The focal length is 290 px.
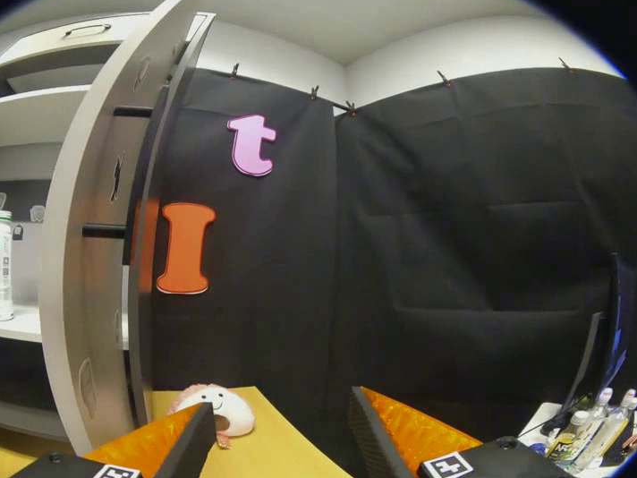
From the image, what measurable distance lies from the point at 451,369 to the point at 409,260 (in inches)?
16.29

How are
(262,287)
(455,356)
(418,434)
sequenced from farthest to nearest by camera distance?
1. (262,287)
2. (455,356)
3. (418,434)

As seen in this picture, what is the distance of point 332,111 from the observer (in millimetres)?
1207

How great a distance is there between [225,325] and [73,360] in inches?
30.66

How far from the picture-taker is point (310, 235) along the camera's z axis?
3.421 feet

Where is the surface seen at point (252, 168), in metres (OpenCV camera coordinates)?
(-0.221, -0.285, 0.961)

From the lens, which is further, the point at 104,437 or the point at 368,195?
the point at 368,195

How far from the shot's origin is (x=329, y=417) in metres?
0.938

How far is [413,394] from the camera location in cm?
77.6

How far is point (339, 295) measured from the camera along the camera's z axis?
3.456 ft

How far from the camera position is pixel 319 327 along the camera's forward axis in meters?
1.008

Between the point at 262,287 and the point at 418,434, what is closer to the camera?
the point at 418,434

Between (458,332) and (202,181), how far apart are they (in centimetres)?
95.5

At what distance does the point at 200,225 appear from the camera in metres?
0.828

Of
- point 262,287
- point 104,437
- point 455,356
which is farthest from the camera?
point 262,287

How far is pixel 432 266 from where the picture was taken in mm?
849

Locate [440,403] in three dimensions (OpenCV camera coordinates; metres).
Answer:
(0.418, 0.560, 0.710)

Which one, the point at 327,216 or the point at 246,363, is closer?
the point at 246,363

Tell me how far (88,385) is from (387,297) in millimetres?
907

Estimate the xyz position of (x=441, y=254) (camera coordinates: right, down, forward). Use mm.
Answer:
(385, 43, 836)

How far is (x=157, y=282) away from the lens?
2.364 feet

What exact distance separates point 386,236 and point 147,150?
2.942 ft

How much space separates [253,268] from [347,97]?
1516 mm
